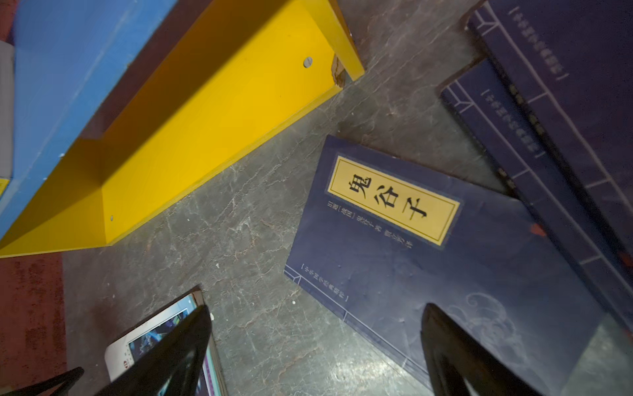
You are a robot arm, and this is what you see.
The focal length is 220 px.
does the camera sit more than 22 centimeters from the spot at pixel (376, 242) No
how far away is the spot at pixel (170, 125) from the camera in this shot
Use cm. 31.1 centimeters or so.
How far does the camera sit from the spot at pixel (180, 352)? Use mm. Its depth is about 74 millimeters.
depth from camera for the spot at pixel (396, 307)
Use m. Estimated at 0.162 meters.
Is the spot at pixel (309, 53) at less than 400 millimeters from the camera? Yes
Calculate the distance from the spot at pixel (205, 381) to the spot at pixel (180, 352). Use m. Somewhere around 0.257 meters.
